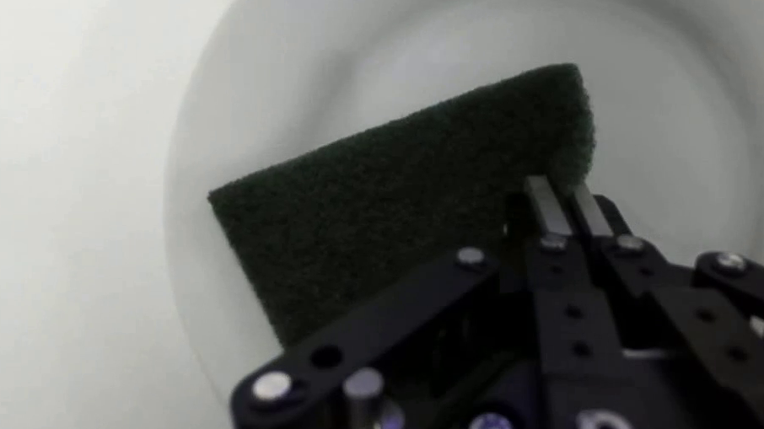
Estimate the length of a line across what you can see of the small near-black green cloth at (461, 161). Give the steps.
Actual size ≈ 11.5 cm
Edge pixels: (246, 271), (587, 98)
Apparent size = √((587 - 246)² + (271 - 98)²) = 382 px
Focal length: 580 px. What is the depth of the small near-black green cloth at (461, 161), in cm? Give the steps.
Depth = focal length × actual size / apparent size = 580 × 11.5 / 382 = 17.5 cm
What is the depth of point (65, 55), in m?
0.190
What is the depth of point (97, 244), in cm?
20.1
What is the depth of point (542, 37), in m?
0.198
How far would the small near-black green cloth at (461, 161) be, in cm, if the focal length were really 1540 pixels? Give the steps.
Depth = focal length × actual size / apparent size = 1540 × 11.5 / 382 = 46.4 cm
